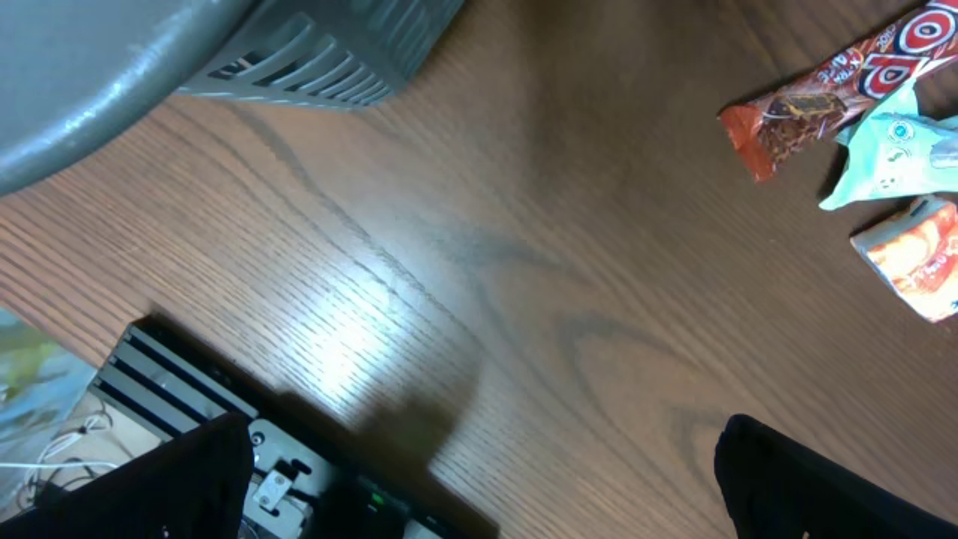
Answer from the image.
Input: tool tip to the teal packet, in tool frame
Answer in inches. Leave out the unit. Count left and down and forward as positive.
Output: (-9.6, -0.6, 8.3)
